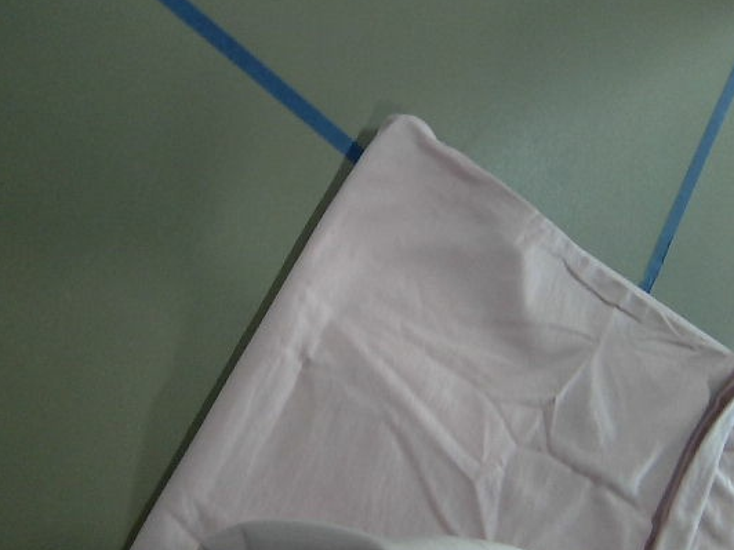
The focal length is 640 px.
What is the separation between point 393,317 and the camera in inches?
12.89

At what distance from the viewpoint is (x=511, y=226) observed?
36.4cm

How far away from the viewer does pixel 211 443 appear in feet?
0.93

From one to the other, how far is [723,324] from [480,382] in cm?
18.9

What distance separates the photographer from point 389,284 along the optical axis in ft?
1.08

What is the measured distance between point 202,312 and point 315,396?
2.62 inches

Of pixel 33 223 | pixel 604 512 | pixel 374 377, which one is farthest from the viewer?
pixel 604 512

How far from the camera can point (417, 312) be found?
0.33 meters

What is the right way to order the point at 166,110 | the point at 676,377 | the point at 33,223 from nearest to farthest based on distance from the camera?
the point at 33,223 < the point at 166,110 < the point at 676,377

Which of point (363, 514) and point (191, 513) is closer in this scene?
point (191, 513)

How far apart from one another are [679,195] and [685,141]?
0.127ft

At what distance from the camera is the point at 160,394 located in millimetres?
279

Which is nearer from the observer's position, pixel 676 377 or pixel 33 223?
pixel 33 223

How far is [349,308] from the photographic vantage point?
0.32m

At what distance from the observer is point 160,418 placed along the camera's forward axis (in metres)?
0.28

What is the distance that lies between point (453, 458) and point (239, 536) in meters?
0.17

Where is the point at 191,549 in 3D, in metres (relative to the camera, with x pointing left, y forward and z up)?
(0.075, 0.276, -0.118)

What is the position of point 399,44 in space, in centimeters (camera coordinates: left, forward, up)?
(-1.8, 35.3, 12.7)

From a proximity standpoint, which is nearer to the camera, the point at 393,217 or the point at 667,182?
the point at 393,217

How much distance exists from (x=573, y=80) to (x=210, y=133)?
230 millimetres

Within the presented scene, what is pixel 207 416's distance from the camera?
11.24 inches

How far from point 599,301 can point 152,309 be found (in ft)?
0.83

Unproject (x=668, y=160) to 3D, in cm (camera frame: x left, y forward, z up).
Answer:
(-19.6, 42.2, 7.5)
